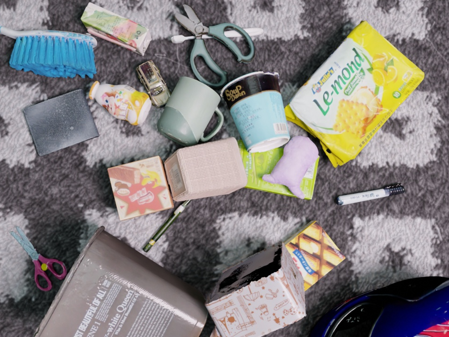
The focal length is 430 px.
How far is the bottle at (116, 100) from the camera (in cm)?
78.7
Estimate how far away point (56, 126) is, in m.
0.795
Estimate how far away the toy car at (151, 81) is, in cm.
80.6
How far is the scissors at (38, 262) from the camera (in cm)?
78.5
